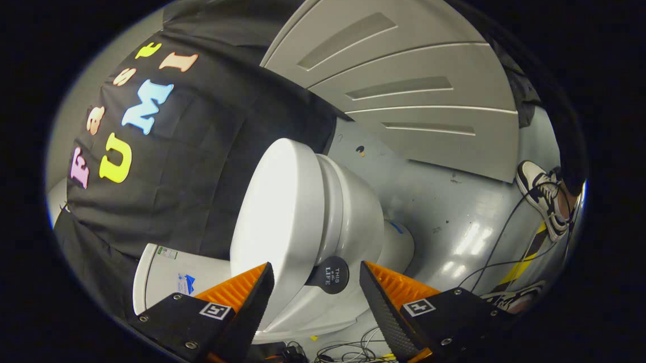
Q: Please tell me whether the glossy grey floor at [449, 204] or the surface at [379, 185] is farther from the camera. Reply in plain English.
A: The surface at [379, 185] is more distant.
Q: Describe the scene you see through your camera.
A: Your two black and orange gripper fingers are in front of a large white rounded fixture that looks like a toilet, standing on a shiny grey floor. Black fabric with colourful letters hangs on one side, and a pale grey panelled surface is on the other. Sneakers, dark cables and yellow-and-black floor tape are also in view.
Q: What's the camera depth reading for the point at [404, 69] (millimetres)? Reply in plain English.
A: About 164 millimeters from the camera.
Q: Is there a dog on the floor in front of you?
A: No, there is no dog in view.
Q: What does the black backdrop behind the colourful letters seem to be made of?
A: It seems to be made of fabric, with visible creases and folds.
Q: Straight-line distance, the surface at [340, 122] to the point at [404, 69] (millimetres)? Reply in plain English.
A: 743 millimeters
